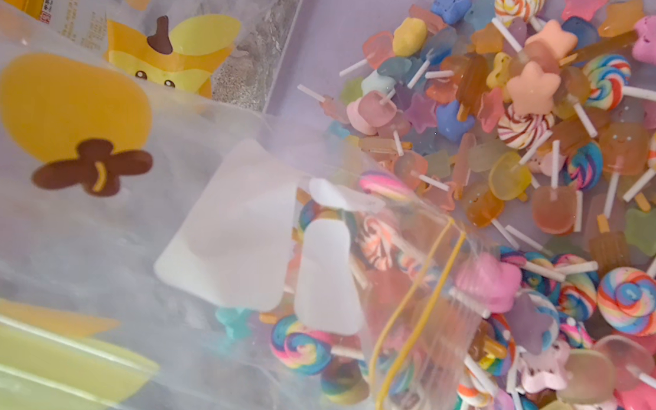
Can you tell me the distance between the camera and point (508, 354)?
6.35 inches

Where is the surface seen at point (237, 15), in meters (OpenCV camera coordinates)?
(-0.063, -0.128, 0.311)

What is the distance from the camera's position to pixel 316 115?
0.296 meters

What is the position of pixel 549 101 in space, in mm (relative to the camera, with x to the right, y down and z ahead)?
(104, -45, 173)

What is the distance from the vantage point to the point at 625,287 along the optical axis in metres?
0.149

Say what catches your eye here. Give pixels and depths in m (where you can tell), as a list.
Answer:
- bag [69,222]
- candies [625,150]: 0.161 m

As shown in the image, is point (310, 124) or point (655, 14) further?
point (310, 124)

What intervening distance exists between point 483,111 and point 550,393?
5.24 inches

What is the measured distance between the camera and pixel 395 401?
0.083 m

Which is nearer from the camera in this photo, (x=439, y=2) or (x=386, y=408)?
(x=386, y=408)

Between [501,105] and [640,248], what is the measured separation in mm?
91

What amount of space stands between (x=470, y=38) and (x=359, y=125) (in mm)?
81

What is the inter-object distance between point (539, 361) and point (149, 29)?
321 mm

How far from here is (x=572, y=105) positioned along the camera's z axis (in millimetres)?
172

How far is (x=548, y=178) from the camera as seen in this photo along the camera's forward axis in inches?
7.28

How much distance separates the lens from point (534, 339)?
155 millimetres

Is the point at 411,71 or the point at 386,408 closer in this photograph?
the point at 386,408

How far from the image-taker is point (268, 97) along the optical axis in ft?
1.026
